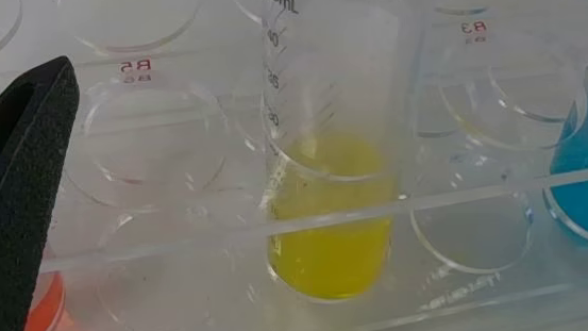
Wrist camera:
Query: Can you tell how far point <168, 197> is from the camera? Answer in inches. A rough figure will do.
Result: 8 in
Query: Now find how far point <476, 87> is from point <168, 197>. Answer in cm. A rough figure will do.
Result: 11 cm
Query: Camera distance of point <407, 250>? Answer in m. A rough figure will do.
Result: 0.20 m
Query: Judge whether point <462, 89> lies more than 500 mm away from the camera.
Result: nope
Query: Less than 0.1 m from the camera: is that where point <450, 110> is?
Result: nope
